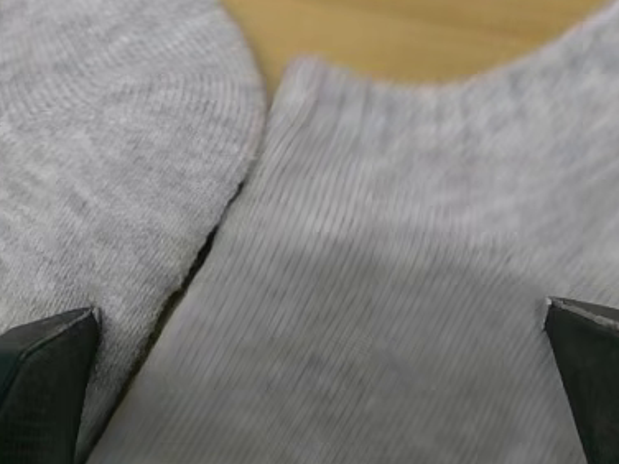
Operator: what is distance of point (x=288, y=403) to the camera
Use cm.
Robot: Approx. 9.4 centimeters.
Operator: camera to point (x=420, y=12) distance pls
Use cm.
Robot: Approx. 12.5 centimeters.
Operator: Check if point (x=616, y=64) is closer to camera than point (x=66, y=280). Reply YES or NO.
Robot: NO.
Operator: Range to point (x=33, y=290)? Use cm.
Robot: Approx. 9.6 centimeters.
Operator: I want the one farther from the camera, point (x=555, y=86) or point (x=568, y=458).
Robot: Point (x=555, y=86).
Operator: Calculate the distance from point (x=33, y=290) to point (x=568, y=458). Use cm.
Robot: Approx. 8.5 centimeters.
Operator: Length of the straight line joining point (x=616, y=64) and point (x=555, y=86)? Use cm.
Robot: Approx. 1.2 centimeters.
